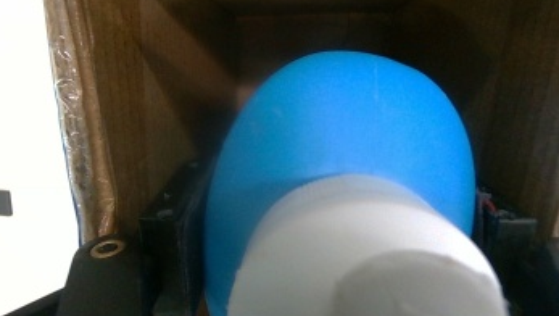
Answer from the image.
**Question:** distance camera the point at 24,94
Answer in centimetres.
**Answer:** 25.3

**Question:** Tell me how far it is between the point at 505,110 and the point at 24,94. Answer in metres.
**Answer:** 0.294

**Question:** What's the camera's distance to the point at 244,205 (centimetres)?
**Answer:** 7.4

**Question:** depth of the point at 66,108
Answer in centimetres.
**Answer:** 6.7

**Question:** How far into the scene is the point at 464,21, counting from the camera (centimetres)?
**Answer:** 9.4

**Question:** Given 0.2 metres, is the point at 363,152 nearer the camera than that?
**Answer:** yes

